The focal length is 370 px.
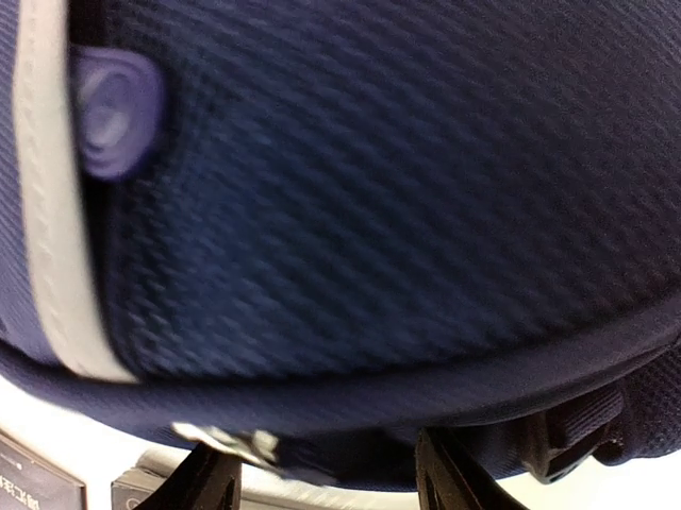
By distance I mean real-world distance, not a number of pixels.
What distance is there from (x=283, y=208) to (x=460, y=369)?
0.030 metres

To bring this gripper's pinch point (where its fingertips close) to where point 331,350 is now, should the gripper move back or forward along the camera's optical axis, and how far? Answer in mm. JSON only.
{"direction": "back", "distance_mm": 48}

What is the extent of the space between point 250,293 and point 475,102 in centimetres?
3.6

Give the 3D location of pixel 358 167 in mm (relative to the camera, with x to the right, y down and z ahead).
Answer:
(3, -10, 40)

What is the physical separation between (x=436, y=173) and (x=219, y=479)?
7.2cm

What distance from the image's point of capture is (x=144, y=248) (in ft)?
0.150

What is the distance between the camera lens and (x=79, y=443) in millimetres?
135

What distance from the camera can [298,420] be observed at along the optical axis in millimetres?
46

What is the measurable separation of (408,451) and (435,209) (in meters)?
0.078

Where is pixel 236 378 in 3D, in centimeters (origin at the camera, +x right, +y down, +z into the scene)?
(-1.3, 1.7, 4.8)

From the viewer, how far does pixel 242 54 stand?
0.038 meters

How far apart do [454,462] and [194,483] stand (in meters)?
0.056

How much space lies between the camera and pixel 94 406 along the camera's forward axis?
5.3 cm

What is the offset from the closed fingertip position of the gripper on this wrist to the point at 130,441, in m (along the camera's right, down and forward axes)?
(-0.095, 0.033, 0.041)

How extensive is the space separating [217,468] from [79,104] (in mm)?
74

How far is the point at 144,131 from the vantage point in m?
0.042

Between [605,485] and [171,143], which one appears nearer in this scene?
[171,143]

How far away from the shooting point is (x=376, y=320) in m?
0.044

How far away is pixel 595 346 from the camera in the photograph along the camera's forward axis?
0.135 ft

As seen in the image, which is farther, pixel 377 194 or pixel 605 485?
pixel 605 485

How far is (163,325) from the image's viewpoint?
48 mm

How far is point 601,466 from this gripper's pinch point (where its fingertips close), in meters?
0.142

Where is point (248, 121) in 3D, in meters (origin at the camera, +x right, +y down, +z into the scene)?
(-0.010, -0.016, 0.041)

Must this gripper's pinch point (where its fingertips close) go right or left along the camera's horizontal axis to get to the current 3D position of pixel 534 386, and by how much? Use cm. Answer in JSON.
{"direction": "right", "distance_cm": 2.5}
